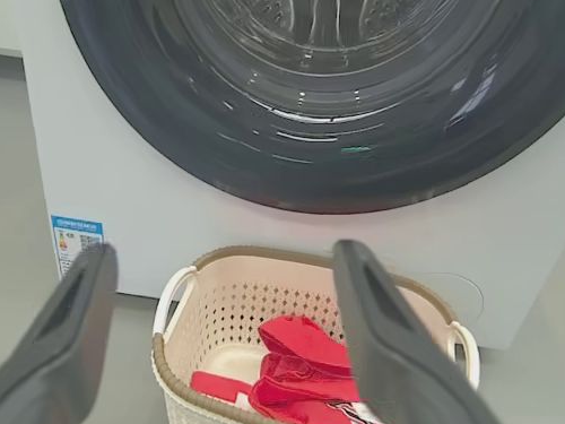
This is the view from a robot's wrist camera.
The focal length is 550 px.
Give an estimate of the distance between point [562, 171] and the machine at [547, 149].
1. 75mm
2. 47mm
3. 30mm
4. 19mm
3. 30mm
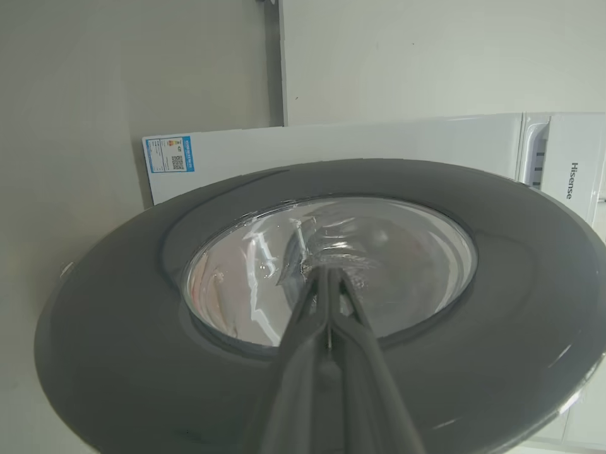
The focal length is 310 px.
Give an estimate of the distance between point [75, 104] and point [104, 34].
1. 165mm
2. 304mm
1. 165mm
